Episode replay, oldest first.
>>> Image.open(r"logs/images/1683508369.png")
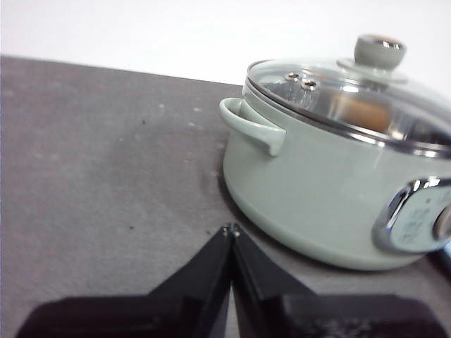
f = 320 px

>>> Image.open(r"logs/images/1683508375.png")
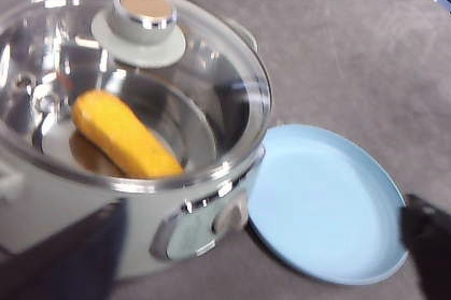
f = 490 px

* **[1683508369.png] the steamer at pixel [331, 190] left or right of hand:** Right.
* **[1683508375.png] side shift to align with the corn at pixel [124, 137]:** 11.7cm left.
